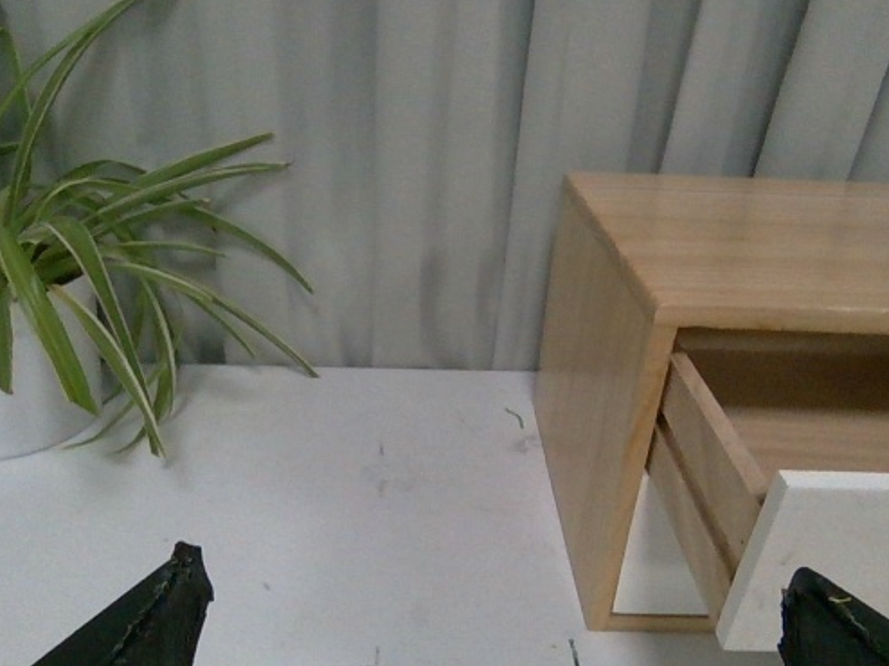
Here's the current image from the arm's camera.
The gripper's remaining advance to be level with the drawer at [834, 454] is 22.8 cm.
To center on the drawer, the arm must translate right.
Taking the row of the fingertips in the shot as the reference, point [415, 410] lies above it.
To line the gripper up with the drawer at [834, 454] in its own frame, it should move 20.4 cm right and 13.3 cm down.
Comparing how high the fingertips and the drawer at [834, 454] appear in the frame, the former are lower.
